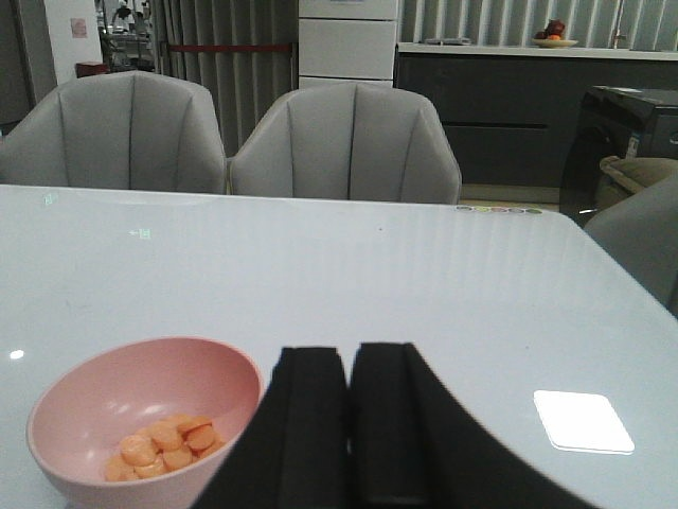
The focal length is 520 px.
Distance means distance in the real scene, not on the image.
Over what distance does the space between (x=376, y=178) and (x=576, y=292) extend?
0.608m

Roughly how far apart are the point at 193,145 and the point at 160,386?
818 mm

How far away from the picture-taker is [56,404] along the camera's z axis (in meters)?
0.327

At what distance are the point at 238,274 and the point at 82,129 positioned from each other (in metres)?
0.761

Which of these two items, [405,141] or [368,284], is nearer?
[368,284]

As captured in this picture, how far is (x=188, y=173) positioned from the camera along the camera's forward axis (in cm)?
112.4

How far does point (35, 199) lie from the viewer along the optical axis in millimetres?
849

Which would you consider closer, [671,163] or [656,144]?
[671,163]

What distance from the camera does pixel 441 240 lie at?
72.9 cm

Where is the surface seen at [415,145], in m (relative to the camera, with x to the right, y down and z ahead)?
(0.166, -0.201, 1.086)

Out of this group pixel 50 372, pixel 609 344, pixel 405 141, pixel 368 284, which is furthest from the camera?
pixel 405 141

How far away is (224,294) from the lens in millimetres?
567

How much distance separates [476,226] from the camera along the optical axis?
78.4 cm

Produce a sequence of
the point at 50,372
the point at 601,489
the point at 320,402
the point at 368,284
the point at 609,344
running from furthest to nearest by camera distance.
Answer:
the point at 368,284
the point at 609,344
the point at 50,372
the point at 601,489
the point at 320,402

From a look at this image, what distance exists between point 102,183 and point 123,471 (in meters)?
0.987

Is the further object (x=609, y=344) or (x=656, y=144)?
(x=656, y=144)

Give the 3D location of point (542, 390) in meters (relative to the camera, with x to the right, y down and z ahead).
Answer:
(0.170, 0.121, 0.430)

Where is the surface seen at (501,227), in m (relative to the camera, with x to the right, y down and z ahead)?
(0.248, -0.022, 0.782)

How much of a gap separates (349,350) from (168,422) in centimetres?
17.1

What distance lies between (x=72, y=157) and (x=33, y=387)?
2.875ft

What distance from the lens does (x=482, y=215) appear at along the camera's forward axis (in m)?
0.826

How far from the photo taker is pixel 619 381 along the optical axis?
1.465 feet

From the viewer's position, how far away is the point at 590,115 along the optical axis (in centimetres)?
200.2
